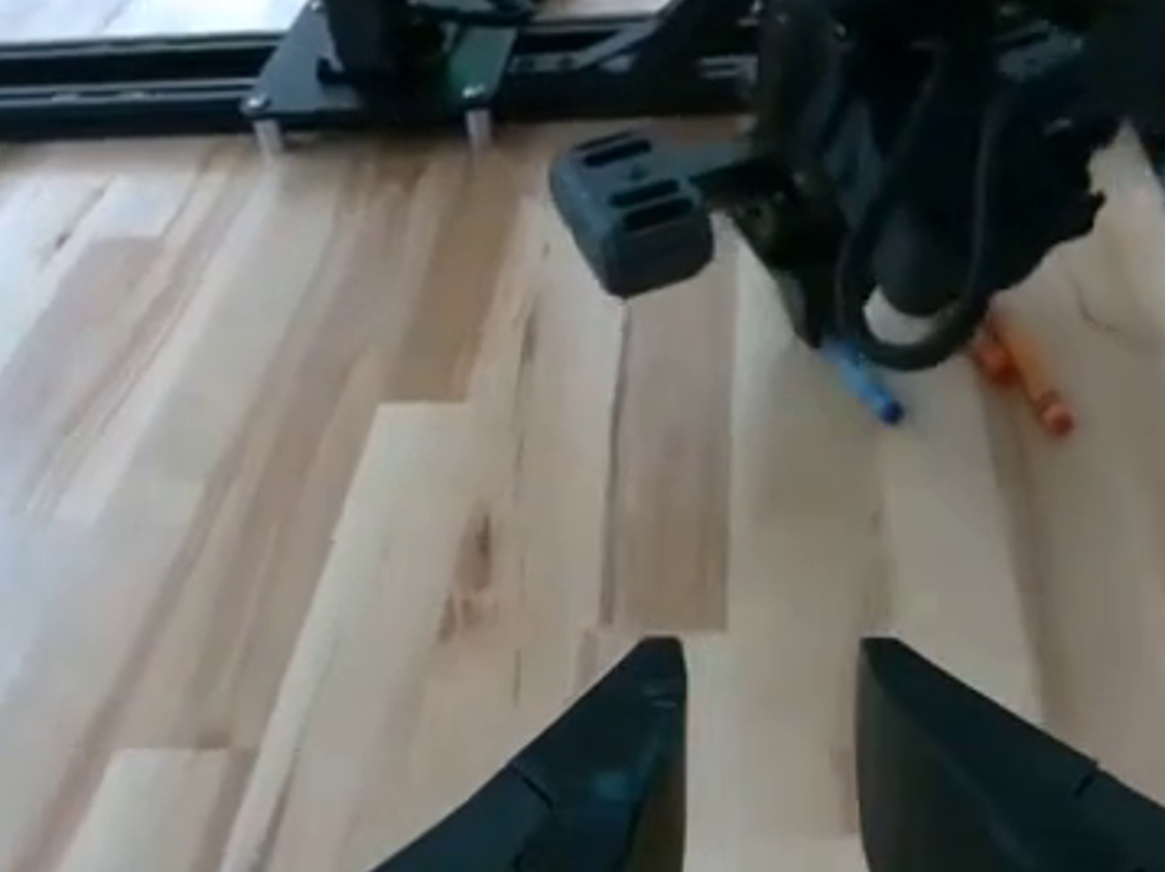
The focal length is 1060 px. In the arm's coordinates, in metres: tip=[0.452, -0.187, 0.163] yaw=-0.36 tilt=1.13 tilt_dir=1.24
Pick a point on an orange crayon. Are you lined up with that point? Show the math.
Orange crayon: pixel (1036, 392)
Where the gripper would land, going straight down: below the picture
Gap right in the picture ≈ 0.105 m
Gap up in the picture ≈ 0.227 m
Picture right, in the arm's axes = (cos(yaw), sin(yaw)) = (cos(-0.36), sin(-0.36)) = (0.936, -0.352)
Picture up, in the arm's axes = (-sin(yaw), cos(yaw)) = (0.352, 0.936)
Move = gap right × picture right + gap up × picture up = 0.105 × (0.936, -0.352) + 0.227 × (0.352, 0.936) = (0.178, 0.176) m
Target = tip + move = (0.452, -0.187) + (0.178, 0.176) = (0.630, -0.011) m
Distance to move = √(0.178² + 0.176²) = 0.250 m
Lined up (within 0.02 m)? 0.250 ≥ 0.02, so no
